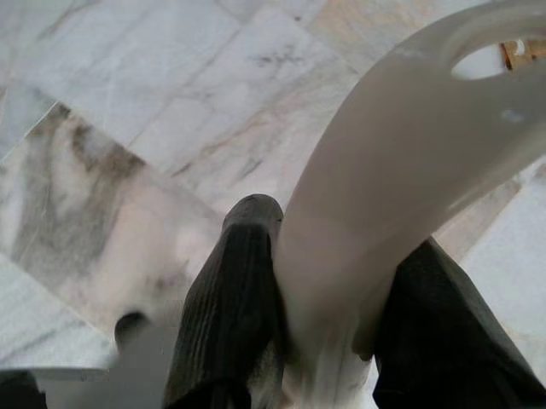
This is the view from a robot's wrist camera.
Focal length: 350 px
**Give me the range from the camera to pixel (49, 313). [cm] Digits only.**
63.5

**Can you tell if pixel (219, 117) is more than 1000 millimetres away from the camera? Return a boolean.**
false

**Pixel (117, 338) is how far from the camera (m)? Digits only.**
0.621

